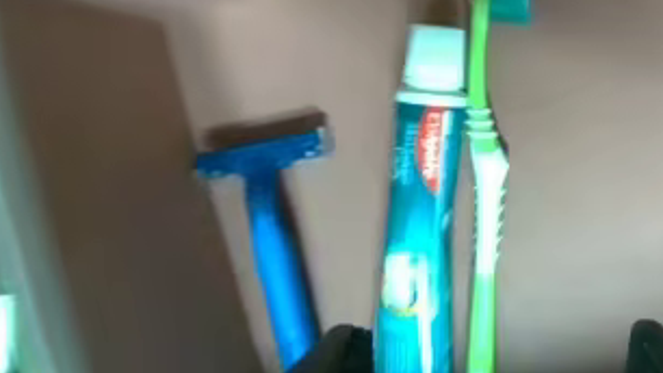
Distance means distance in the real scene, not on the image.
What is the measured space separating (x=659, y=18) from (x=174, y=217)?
15.8 cm

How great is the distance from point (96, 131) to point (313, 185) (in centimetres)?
6.9

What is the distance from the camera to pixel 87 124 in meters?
0.19

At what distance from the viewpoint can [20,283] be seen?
0.530 ft

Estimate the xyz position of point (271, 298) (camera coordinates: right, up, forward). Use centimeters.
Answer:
(-1.7, -3.4, 22.9)

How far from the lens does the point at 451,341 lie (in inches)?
8.98

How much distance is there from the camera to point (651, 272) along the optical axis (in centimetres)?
20.9

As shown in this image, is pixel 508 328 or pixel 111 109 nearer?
pixel 111 109

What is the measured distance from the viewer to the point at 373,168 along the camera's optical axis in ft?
0.75

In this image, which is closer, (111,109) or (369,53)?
(111,109)

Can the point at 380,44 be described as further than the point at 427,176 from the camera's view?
Yes

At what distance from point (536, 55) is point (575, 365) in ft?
0.33

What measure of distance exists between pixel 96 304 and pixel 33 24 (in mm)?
67

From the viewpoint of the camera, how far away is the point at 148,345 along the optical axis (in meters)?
0.20

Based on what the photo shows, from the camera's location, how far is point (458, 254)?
0.23m

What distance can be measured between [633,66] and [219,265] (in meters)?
0.14

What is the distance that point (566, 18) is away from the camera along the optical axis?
207mm

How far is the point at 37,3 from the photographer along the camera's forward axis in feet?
0.60

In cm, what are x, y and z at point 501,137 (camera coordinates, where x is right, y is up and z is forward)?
(5.2, 1.5, 21.2)

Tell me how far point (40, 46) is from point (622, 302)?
17.7cm

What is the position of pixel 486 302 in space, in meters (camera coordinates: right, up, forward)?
(0.049, -0.036, 0.220)
